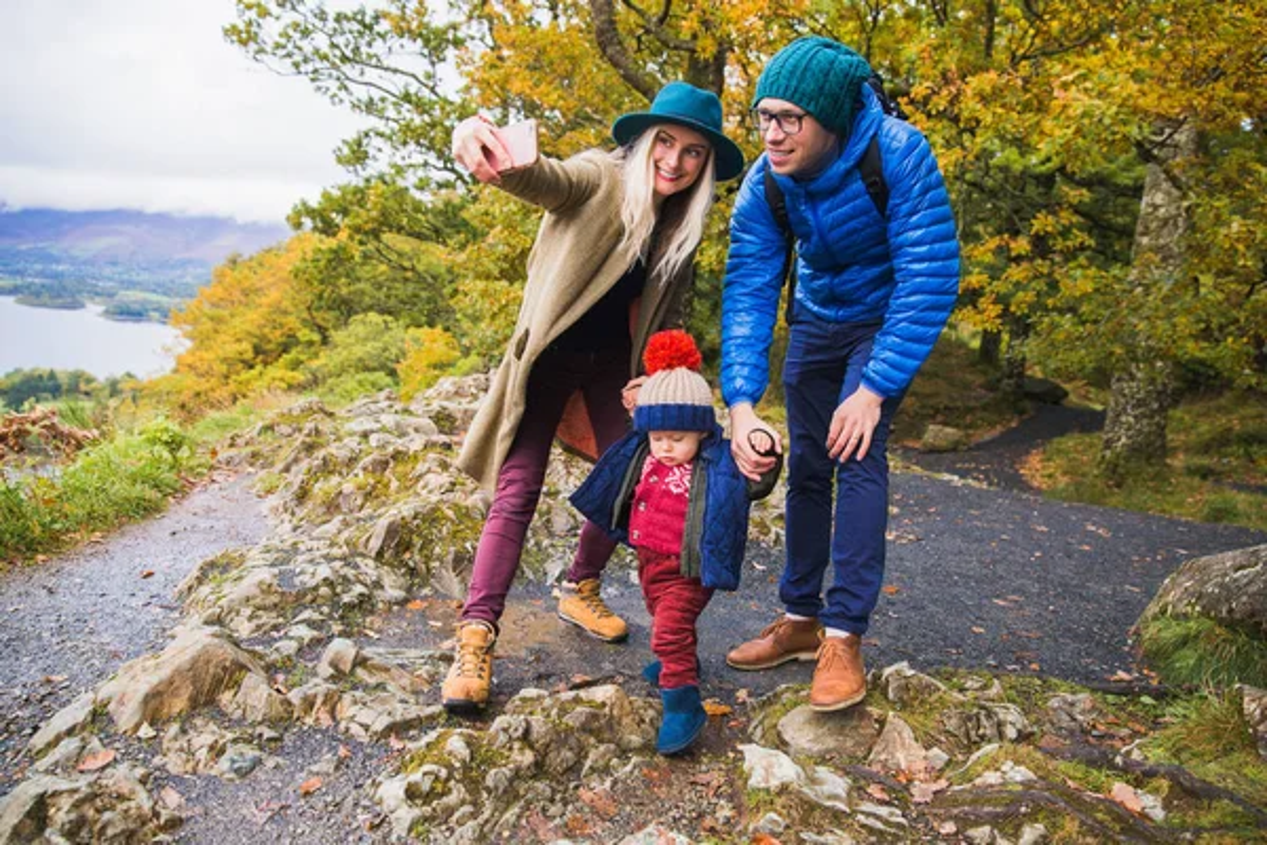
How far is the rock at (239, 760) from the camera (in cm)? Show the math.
Edges: (217, 760), (262, 760)
Real span ≈ 13.8 cm
Span in pixels = 262 - 217 = 45 px
Focal length ≈ 750 px
Depth = focal length * real span / span in pixels = 750 * 13.8 / 45 = 230.0 cm
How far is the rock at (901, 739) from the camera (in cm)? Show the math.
Edges: (893, 712), (893, 771)
Real span ≈ 18.8 cm
Span in pixels = 771 - 712 = 59 px
Depth = focal length * real span / span in pixels = 750 * 18.8 / 59 = 239.0 cm
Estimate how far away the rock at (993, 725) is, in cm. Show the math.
Edges: (943, 725), (1028, 719)
Real span ≈ 28.7 cm
Span in pixels = sqrt((1028 - 943)^2 + (725 - 719)^2) = 85 px
Depth = focal length * real span / span in pixels = 750 * 28.7 / 85 = 253.2 cm
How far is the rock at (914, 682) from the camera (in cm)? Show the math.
Edges: (880, 671), (931, 701)
Real span ≈ 21.4 cm
Span in pixels = sqrt((931 - 880)^2 + (701 - 671)^2) = 59 px
Depth = focal length * real span / span in pixels = 750 * 21.4 / 59 = 272.0 cm
